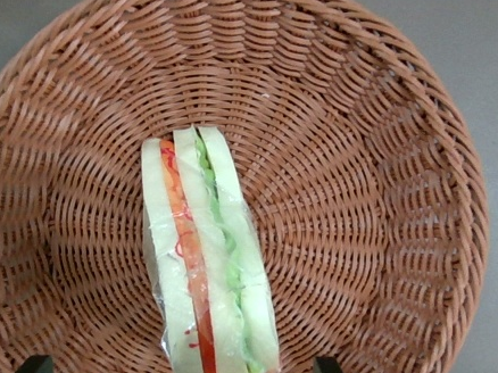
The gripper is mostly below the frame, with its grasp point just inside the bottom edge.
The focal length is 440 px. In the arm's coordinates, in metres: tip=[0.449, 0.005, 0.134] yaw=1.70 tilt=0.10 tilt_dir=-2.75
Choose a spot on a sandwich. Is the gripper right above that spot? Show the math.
Sandwich: pixel (207, 274)
Spot straight below the gripper: (190, 348)
Error right in the image: about 0.007 m
Error up in the image: about 0.027 m
Image right, in the arm's axes = (cos(yaw), sin(yaw)) = (cos(1.70), sin(1.70)) = (-0.129, 0.992)
Image up, in the arm's axes = (-sin(yaw), cos(yaw)) = (-0.992, -0.129)
Move = error right * image right + error up * image up = 0.007 * (-0.129, 0.992) + 0.027 * (-0.992, -0.129) = (-0.028, 0.003) m
Target = tip + move = (0.449, 0.005) + (-0.028, 0.003) = (0.421, 0.008) m
Distance to move = sqrt((-0.028)^2 + 0.003^2) = 0.028 m
Lined up (within 0.02 m)? 0.028 >= 0.02, so no
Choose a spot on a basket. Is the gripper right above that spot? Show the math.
Basket: pixel (387, 229)
Spot straight below the gripper: (190, 348)
Error right in the image: about 0.115 m
Error up in the image: about 0.040 m
Image right, in the arm's axes = (cos(yaw), sin(yaw)) = (cos(1.70), sin(1.70)) = (-0.129, 0.992)
Image up, in the arm's axes = (-sin(yaw), cos(yaw)) = (-0.992, -0.129)
Move = error right * image right + error up * image up = 0.115 * (-0.129, 0.992) + 0.040 * (-0.992, -0.129) = (-0.055, 0.109) m
Target = tip + move = (0.449, 0.005) + (-0.055, 0.109) = (0.394, 0.114) m
Distance to move = sqrt((-0.055)^2 + 0.109^2) = 0.122 m
Lined up (within 0.02 m)? 0.122 >= 0.02, so no
